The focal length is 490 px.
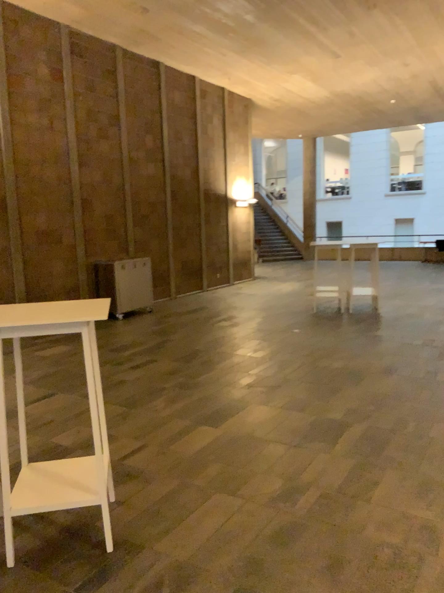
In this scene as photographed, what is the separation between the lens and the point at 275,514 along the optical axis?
2.66 meters

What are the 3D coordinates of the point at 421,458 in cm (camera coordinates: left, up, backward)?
(-129, -106, -322)

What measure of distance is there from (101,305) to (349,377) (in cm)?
316

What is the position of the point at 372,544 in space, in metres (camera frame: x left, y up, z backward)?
(-0.72, -1.21, -2.40)

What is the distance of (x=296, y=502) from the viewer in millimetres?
2766

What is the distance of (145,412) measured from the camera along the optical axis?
4148 millimetres

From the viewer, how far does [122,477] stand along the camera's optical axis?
3.11 m

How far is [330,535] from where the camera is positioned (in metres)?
2.47

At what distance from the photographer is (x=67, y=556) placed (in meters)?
2.39

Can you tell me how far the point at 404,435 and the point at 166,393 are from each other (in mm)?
2094

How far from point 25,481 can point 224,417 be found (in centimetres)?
181

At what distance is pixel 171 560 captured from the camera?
7.66 feet

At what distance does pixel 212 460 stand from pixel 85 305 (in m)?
1.50

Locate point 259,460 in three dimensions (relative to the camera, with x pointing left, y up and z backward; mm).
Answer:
(-238, -1096, -3268)

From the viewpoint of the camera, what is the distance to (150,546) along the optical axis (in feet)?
8.01

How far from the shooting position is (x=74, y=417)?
13.4 feet
